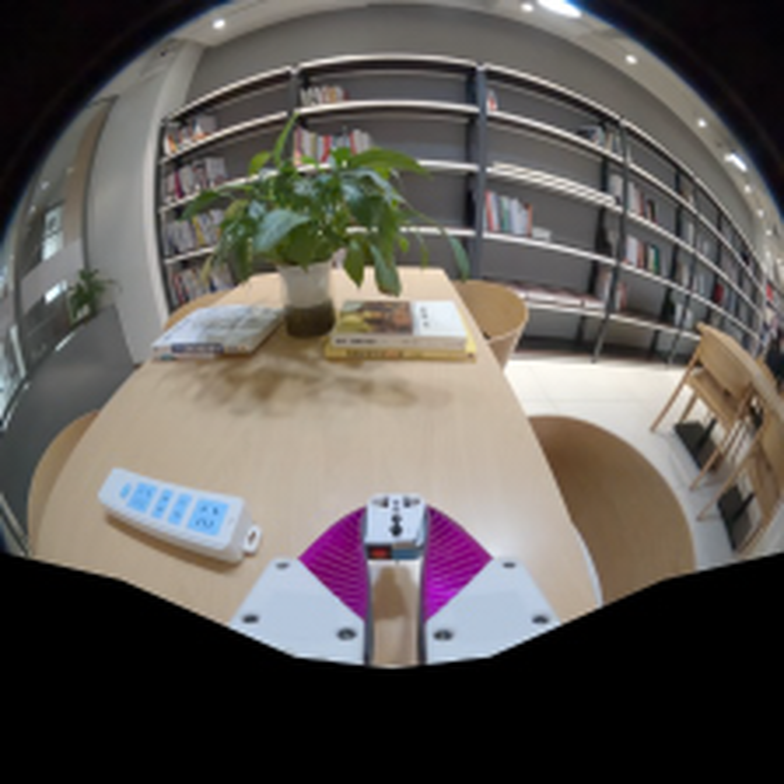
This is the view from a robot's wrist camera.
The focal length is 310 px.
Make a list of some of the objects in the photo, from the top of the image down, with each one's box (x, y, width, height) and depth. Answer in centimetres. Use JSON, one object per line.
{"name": "green potted plant", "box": [182, 112, 287, 224], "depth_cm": 32.5}
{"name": "glass vase", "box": [276, 259, 60, 81], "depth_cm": 50.1}
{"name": "wooden chair", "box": [455, 280, 73, 88], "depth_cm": 85.3}
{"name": "book", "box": [329, 301, 137, 49], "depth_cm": 48.0}
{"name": "book", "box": [150, 304, 134, 56], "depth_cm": 50.8}
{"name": "white power strip", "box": [98, 469, 164, 95], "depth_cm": 19.5}

